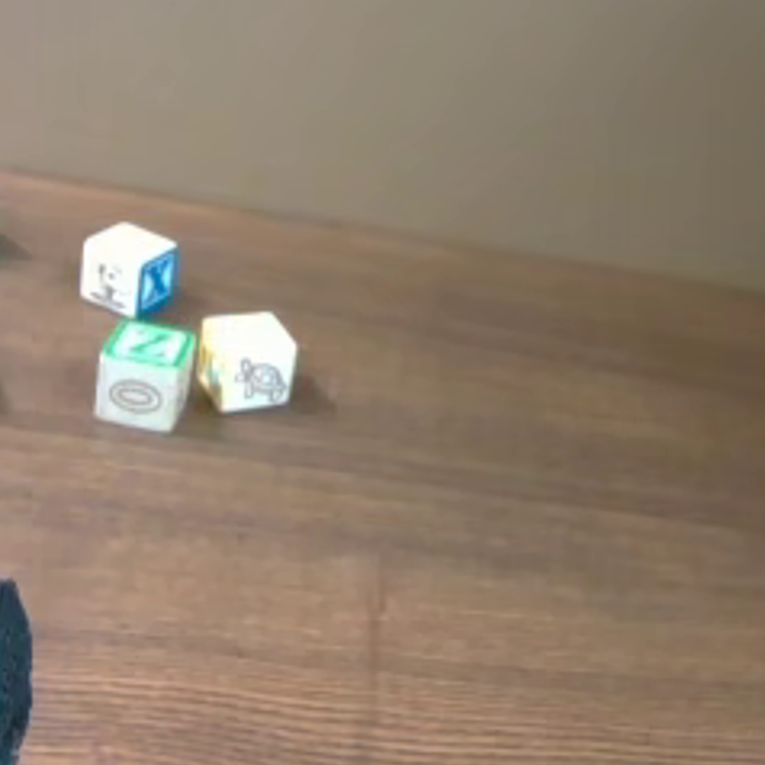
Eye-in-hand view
Depth estimate for the green-faced cube at pixel (149,351), please.
A. 0.403 m
B. 0.256 m
Answer: A
What does the green-faced cube at pixel (149,351) measure across?
A. 0.033 m
B. 0.007 m
C. 0.019 m
D. 0.011 m
Answer: A
